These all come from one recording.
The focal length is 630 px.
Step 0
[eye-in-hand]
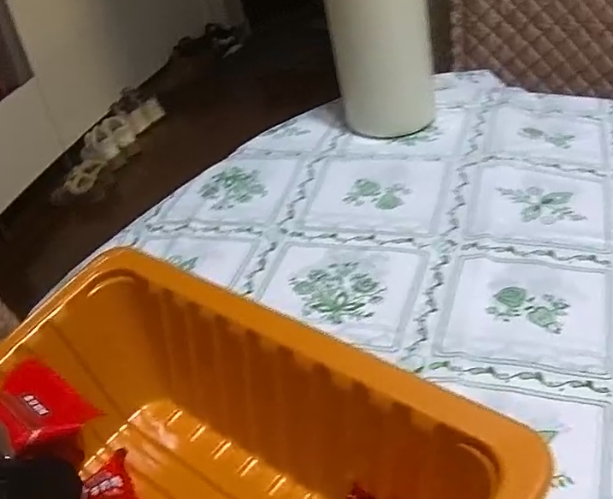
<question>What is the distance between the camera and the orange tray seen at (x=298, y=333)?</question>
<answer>21.9 centimetres</answer>
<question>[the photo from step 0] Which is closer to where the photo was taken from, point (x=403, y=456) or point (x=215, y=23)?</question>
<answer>point (x=403, y=456)</answer>
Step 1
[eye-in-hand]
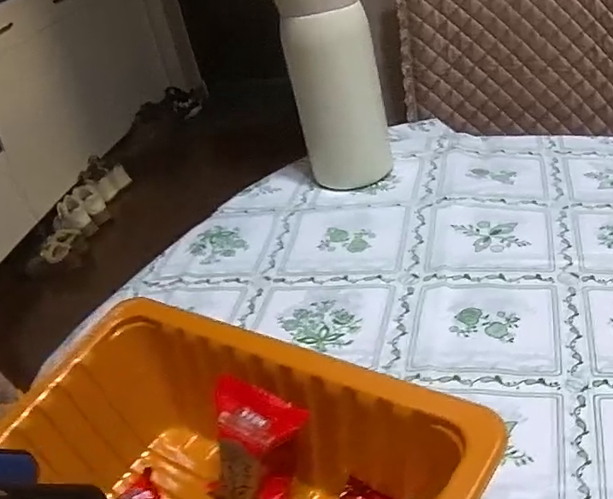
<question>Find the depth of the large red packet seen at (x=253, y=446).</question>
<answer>25.3 centimetres</answer>
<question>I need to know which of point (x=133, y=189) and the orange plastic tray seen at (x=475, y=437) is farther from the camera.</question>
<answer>point (x=133, y=189)</answer>
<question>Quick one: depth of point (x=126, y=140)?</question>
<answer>267.1 centimetres</answer>
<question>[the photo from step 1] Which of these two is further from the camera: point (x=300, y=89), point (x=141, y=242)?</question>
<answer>point (x=141, y=242)</answer>
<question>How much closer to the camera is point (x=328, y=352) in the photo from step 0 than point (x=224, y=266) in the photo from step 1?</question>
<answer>24.9 centimetres</answer>
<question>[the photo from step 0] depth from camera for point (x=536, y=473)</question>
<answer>16.0 centimetres</answer>
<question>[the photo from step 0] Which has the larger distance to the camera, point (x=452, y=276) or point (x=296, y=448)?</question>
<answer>point (x=452, y=276)</answer>
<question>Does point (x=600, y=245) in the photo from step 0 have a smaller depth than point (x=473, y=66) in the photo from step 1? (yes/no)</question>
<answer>yes</answer>
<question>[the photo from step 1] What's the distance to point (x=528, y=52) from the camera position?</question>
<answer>101.7 centimetres</answer>
